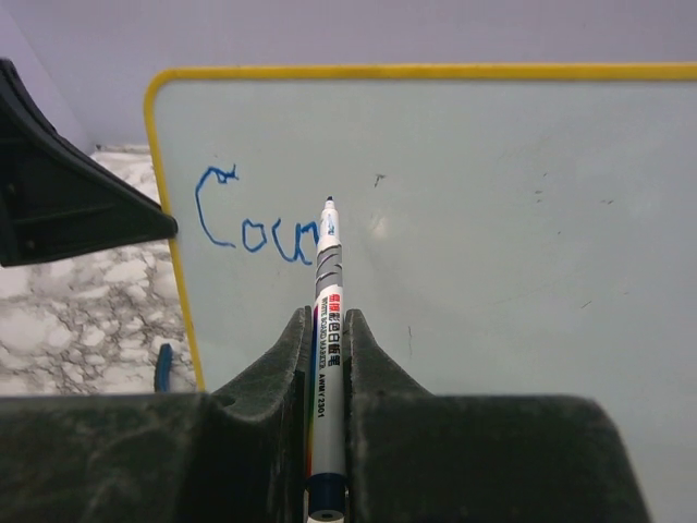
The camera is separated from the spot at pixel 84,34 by 63.6 centimetres.
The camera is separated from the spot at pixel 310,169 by 21.3 centimetres.
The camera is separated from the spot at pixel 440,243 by 20.4 centimetres.
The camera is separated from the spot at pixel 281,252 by 23.9 centimetres.
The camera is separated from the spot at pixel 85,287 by 51.6 centimetres.
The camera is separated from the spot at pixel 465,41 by 50.1 centimetres.
